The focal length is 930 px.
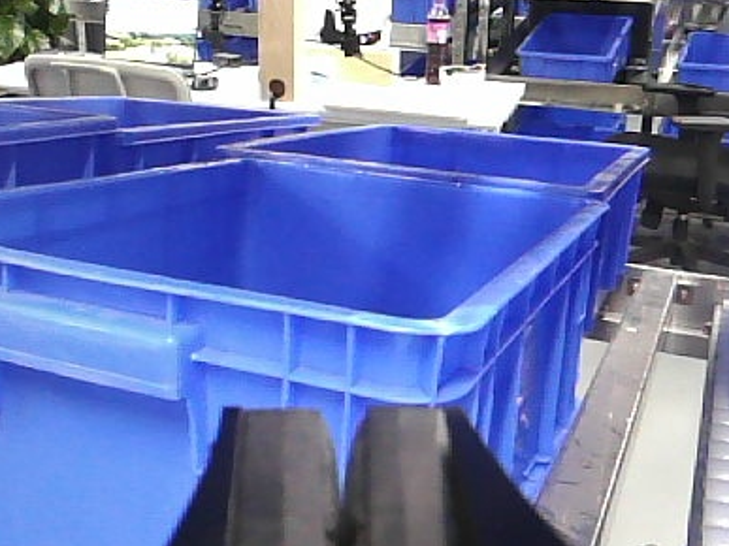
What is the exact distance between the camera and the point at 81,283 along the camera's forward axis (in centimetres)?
37.7

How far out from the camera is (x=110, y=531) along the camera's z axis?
0.409 m

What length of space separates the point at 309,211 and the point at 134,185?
174 mm

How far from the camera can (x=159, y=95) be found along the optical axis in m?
1.904

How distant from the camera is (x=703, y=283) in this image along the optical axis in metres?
1.108

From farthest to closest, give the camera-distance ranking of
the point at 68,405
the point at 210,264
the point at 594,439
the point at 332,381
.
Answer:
the point at 210,264
the point at 594,439
the point at 68,405
the point at 332,381

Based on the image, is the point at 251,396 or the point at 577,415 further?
the point at 577,415

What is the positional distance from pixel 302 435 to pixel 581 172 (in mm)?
1033

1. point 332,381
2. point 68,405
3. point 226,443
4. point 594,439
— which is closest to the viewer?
point 226,443

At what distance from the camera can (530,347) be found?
480 millimetres

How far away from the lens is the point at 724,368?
0.828m

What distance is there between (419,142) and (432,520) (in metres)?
1.095

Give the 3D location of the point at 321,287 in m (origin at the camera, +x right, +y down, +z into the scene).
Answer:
(-0.037, 0.012, 0.788)

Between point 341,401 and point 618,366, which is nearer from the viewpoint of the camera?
point 341,401

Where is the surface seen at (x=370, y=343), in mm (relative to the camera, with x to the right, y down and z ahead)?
(2, 26, 339)

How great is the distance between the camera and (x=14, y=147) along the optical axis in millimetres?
742

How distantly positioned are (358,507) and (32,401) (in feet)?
1.107

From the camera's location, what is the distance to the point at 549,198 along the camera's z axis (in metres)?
0.703

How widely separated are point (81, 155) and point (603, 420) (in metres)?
0.492

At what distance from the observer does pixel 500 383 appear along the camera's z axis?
0.427 metres

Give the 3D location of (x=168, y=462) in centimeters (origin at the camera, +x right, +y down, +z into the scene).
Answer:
(-8.1, 7.8, 39.0)

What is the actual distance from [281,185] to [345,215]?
0.204ft

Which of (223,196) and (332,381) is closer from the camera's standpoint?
(332,381)
